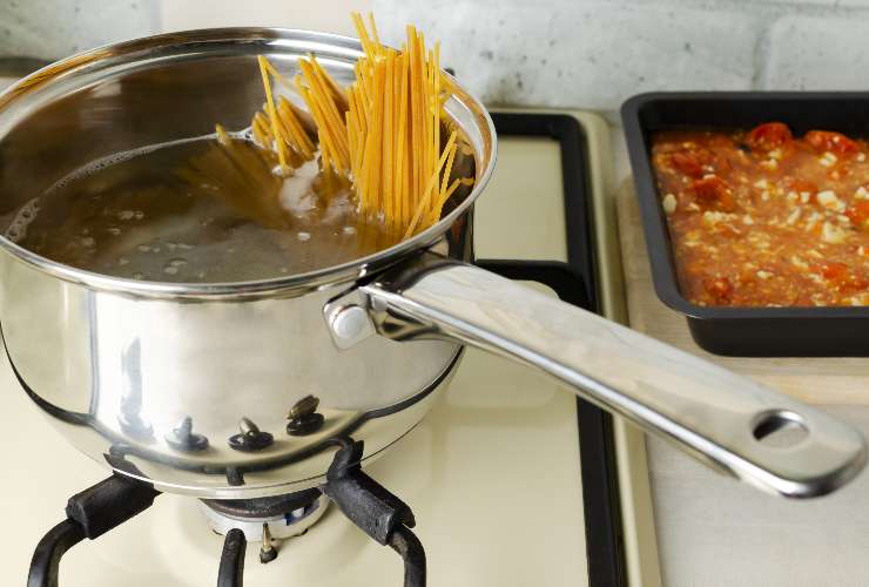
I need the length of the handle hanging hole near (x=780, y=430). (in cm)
approx. 1.7 cm

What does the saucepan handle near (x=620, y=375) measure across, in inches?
approx. 1.0 in

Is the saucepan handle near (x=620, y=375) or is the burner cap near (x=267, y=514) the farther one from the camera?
the burner cap

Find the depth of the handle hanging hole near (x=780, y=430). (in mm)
approx. 473 mm

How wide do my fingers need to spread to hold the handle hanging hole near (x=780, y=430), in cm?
approx. 1.2 cm

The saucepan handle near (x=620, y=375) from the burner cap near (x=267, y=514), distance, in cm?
approx. 19.7 cm

